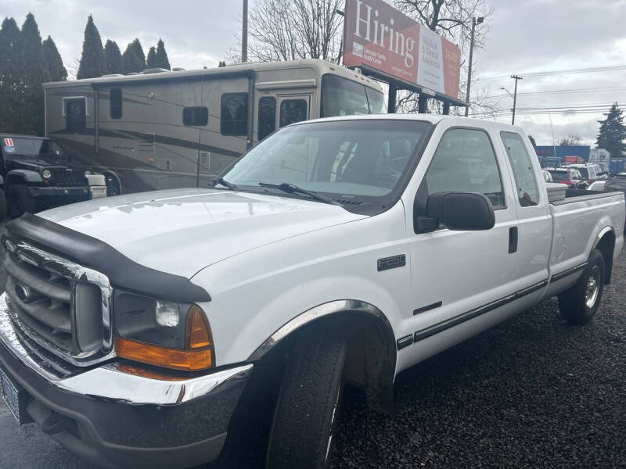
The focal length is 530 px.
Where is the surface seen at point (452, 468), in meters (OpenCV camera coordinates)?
(0.70, 1.18, 2.67)

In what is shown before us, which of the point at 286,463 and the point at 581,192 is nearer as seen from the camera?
the point at 286,463

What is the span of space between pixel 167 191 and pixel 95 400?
1.74 m

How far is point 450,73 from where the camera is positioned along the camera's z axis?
21312 millimetres

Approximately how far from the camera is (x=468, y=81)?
91.8ft

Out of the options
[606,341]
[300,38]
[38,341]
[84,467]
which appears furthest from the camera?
[300,38]

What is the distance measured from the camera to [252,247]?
204 centimetres

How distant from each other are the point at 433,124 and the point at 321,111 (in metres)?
5.84

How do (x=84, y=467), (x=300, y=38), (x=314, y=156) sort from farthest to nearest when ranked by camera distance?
(x=300, y=38) > (x=314, y=156) > (x=84, y=467)

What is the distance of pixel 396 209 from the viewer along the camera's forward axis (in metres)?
2.66

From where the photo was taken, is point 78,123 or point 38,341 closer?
point 38,341

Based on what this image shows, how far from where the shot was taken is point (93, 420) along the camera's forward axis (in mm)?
1774

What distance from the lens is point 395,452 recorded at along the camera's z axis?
2811mm

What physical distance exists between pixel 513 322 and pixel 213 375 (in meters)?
4.10

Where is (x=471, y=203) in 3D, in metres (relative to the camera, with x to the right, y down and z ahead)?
(0.76, -0.15, 2.57)

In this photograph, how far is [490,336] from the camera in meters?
4.74

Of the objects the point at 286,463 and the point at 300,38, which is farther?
the point at 300,38

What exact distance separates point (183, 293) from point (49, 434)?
76 cm

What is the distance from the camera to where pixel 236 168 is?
3.72 metres

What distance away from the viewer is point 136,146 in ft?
36.8

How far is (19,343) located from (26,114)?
71.8ft

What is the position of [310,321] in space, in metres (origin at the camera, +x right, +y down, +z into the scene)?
(-0.01, 0.35, 2.12)

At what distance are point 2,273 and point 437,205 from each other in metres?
5.35
